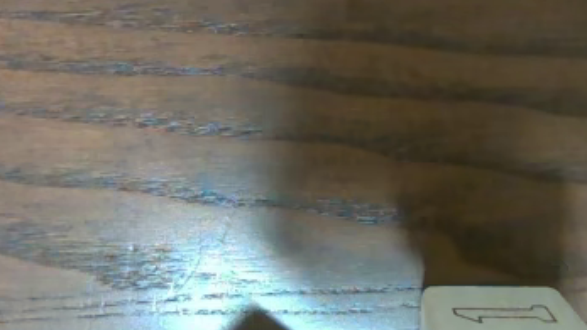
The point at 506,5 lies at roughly 105 mm from the camera.
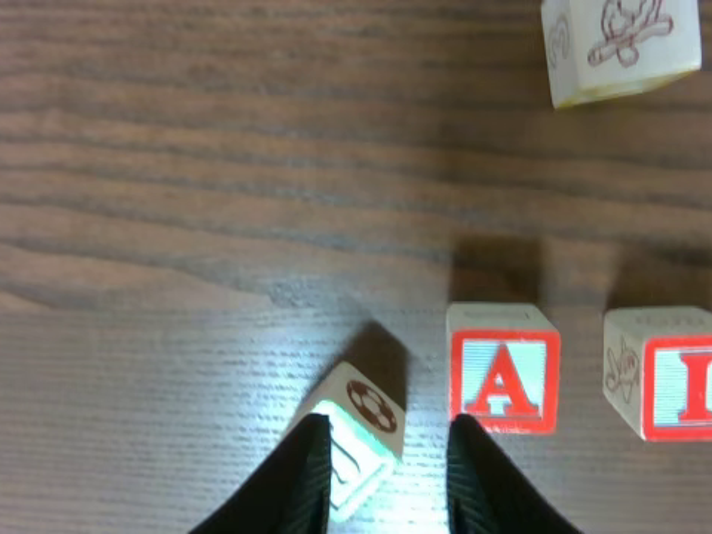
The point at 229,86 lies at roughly 158 mm from the camera.
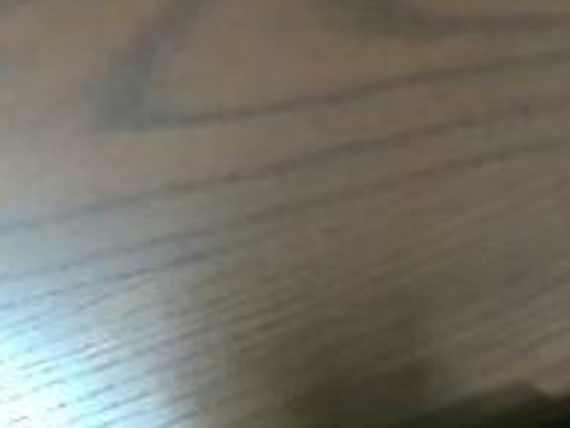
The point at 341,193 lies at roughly 368 mm from the camera.
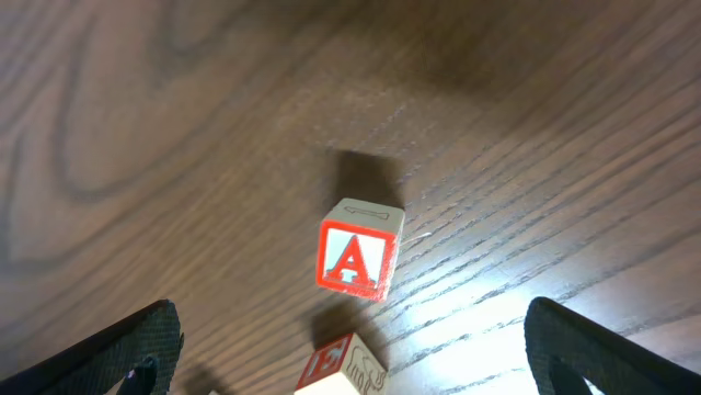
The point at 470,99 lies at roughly 139 mm from the camera.
